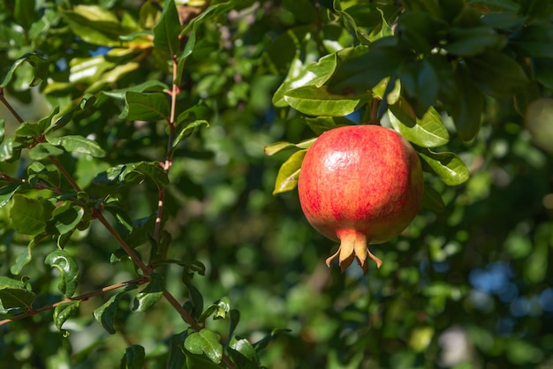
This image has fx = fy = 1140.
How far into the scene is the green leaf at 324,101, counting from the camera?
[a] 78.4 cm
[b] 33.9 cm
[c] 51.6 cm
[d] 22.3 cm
[a] 78.4 cm
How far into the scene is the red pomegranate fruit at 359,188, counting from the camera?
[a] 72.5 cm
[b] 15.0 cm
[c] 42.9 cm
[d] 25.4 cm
[a] 72.5 cm
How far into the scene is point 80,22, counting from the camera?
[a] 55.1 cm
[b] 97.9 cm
[b] 97.9 cm
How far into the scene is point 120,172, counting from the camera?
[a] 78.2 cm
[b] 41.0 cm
[a] 78.2 cm
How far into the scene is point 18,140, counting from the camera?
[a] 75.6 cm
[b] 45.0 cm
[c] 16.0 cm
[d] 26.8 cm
[a] 75.6 cm
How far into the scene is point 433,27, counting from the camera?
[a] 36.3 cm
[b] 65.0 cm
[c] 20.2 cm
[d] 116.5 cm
[b] 65.0 cm
